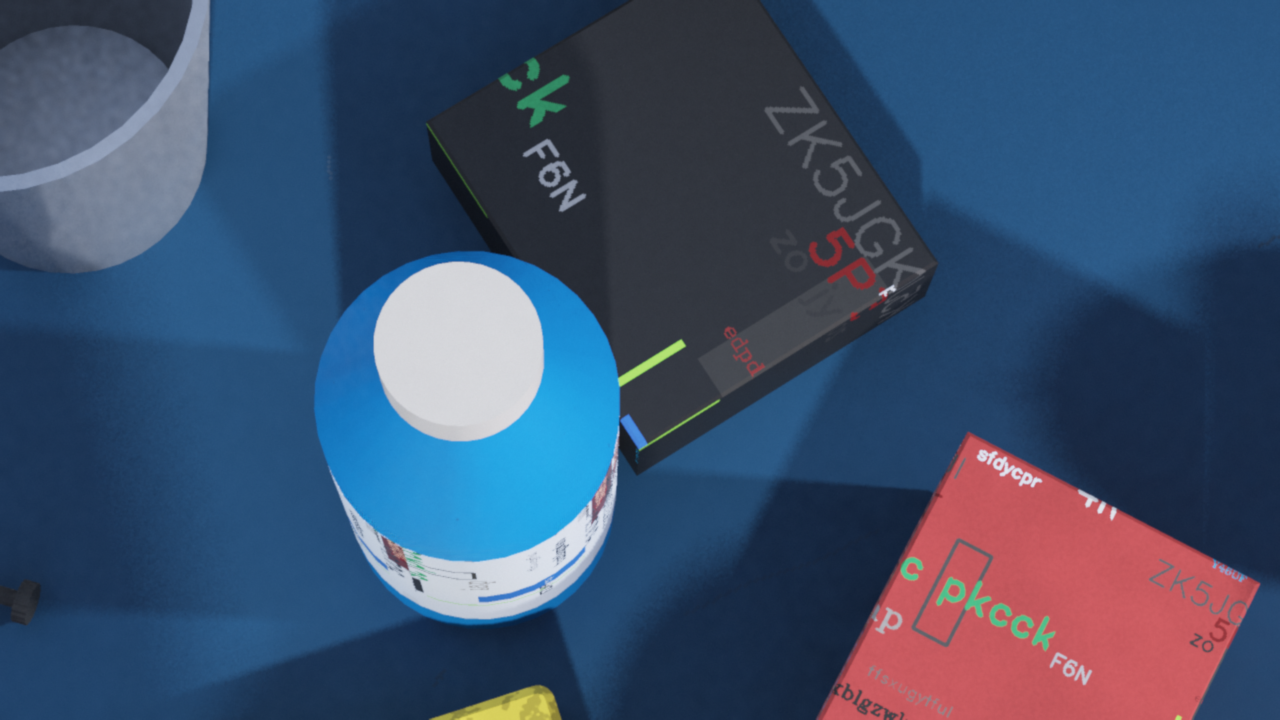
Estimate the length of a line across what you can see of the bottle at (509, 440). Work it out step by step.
Physical span ~ 5.7 cm
Edge pixels: (318, 435), (617, 443)
Span in the image = sqrt((617 - 318)**2 + (443 - 435)**2) = 299 px
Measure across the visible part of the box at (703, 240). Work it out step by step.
Physical span ~ 9.0 cm
Edge pixels: (570, 35), (793, 378)
Span in the image = sqrt((793 - 570)**2 + (378 - 35)**2) = 409 px
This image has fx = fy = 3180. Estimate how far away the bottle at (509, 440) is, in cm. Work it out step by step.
Distance from the camera = focal length * physical span / span in the image = 3180 * 5.7 / 299 = 60.6 cm
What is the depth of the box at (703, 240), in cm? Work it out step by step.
Distance from the camera = focal length * physical span / span in the image = 3180 * 9.0 / 409 = 70.0 cm
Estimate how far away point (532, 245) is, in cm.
68.8
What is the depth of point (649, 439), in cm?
67.9
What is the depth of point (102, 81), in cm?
72.3
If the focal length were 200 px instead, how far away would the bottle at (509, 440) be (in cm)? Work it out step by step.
Distance from the camera = focal length * physical span / span in the image = 200 * 5.7 / 299 = 3.8 cm
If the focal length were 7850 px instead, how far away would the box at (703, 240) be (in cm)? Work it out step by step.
Distance from the camera = focal length * physical span / span in the image = 7850 * 9.0 / 409 = 172.7 cm
